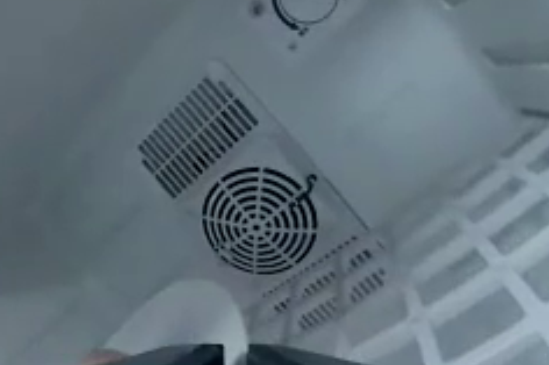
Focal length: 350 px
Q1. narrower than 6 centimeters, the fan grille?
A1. nope

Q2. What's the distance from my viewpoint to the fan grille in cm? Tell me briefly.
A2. Approximately 24.5 centimeters.

